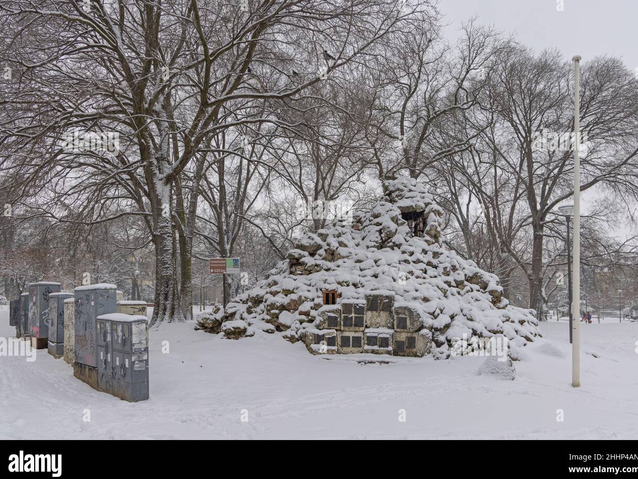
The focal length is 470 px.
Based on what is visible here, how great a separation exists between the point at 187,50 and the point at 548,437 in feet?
45.7

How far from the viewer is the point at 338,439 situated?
5686 millimetres

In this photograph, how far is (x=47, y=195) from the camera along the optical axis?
48.6ft

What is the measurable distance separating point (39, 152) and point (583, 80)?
24.1 m

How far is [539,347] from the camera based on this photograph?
39.3 ft

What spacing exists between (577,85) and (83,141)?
1154 centimetres

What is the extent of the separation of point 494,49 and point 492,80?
1619mm

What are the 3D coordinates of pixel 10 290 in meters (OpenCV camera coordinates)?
(-33.64, 5.54, 51.35)

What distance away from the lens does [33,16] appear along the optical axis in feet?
37.4

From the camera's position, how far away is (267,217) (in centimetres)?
2721

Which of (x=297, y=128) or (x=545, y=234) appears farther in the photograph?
(x=545, y=234)

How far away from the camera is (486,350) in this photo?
1128 centimetres

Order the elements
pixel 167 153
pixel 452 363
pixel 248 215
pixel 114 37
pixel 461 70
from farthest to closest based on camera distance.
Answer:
pixel 248 215 > pixel 461 70 > pixel 167 153 > pixel 114 37 > pixel 452 363

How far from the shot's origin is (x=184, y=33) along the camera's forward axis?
504 inches

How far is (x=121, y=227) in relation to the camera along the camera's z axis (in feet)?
80.0

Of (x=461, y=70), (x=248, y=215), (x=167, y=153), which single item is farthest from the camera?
(x=248, y=215)

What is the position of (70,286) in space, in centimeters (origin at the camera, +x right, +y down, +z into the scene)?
(-2290, 434, 4335)

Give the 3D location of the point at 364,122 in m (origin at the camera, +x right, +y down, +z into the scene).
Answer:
(1.33, -3.40, 13.53)

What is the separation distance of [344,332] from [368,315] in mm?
738

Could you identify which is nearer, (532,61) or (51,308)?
(51,308)

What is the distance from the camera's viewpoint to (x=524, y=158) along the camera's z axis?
26477 millimetres

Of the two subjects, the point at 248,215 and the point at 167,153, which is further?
the point at 248,215

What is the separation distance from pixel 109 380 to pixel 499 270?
2234 centimetres
